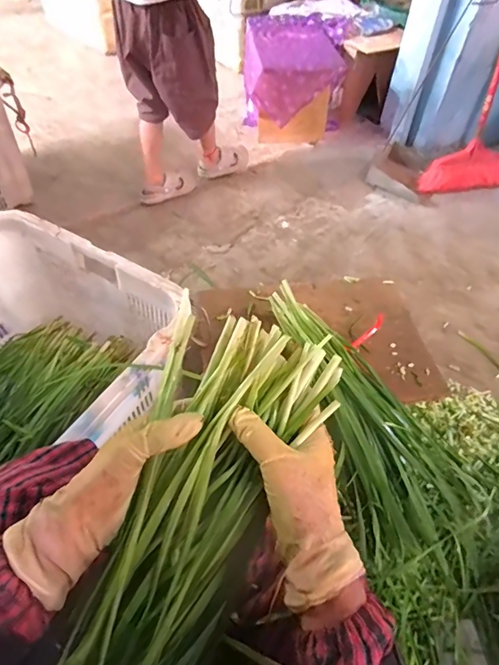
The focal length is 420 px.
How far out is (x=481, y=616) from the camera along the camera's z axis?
2.274ft

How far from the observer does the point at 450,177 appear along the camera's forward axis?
5.168 feet

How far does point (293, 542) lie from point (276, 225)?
1.275 metres

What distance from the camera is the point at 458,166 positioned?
1.575m

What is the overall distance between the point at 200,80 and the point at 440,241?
2.970ft

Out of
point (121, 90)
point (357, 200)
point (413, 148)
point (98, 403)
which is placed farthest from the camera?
point (121, 90)

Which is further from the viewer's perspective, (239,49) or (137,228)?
(239,49)

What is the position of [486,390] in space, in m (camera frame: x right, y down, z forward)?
(0.607, 0.149, 1.054)

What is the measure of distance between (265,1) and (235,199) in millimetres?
1288

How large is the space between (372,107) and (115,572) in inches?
83.56

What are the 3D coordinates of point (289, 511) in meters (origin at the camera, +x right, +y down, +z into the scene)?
(0.027, 0.122, 0.281)

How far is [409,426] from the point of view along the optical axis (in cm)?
66.4

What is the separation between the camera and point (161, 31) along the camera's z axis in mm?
1074

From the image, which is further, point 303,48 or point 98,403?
point 303,48

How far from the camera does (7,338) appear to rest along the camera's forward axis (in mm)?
968

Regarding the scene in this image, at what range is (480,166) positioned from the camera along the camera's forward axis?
5.191ft

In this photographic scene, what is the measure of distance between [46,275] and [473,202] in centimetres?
151.1

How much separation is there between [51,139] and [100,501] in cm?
178.8

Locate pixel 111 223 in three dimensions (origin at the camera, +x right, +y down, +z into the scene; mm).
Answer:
(-446, -351, 1396)

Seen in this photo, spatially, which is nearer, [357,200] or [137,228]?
[137,228]

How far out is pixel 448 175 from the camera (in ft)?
5.170

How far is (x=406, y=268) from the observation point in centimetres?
135.7

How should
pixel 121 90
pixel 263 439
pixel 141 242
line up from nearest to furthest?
pixel 263 439 < pixel 141 242 < pixel 121 90
